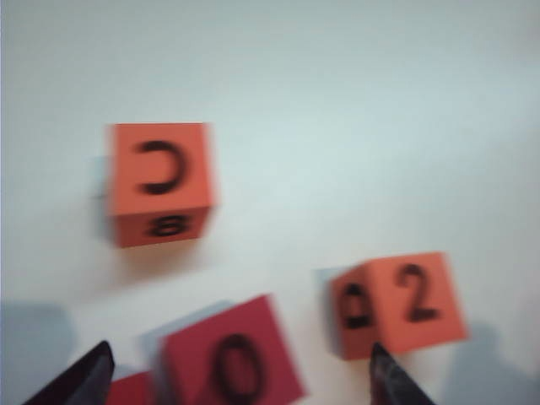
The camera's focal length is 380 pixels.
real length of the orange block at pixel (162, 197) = 6.7 cm.
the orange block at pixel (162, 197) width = 4.7 cm.
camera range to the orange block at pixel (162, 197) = 18.7 cm.
